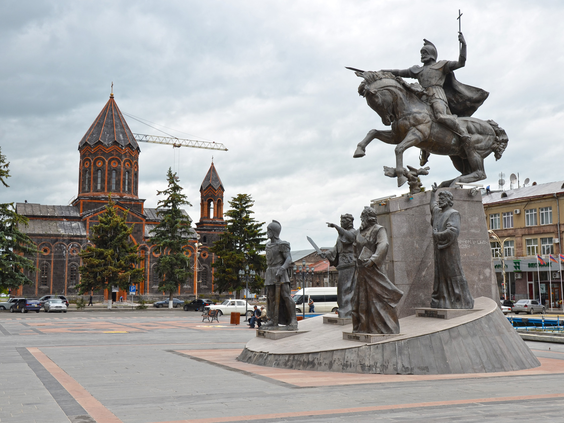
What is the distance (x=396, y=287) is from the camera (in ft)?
28.1

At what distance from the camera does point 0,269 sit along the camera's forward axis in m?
41.7

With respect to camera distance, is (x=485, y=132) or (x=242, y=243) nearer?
(x=485, y=132)

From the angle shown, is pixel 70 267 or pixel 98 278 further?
pixel 70 267

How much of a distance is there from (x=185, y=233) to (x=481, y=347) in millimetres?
47447

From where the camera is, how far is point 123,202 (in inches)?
2508

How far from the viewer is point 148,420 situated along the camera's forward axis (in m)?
5.43

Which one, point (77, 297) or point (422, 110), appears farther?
point (77, 297)

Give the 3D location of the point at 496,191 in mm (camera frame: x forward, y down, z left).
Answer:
(51291, -1869, -20027)

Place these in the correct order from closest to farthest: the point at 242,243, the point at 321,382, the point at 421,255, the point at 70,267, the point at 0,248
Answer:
the point at 321,382 → the point at 421,255 → the point at 0,248 → the point at 242,243 → the point at 70,267

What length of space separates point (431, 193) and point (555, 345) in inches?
292

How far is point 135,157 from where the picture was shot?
65119 millimetres

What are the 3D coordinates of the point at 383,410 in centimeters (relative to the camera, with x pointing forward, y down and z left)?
(580, 209, -107)

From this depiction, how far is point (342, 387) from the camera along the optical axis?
7166 mm

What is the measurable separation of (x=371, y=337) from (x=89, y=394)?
4034 mm

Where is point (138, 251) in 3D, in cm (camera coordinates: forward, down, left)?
(5527, 398, 1433)

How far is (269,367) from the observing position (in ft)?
30.5

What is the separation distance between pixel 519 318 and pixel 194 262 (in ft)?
170

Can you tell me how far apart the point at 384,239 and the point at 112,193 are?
59.1m

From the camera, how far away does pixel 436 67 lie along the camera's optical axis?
37.3ft

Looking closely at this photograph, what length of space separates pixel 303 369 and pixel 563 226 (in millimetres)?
39514

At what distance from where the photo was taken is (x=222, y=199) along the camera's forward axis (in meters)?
73.9

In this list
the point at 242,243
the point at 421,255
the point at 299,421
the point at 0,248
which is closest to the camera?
the point at 299,421
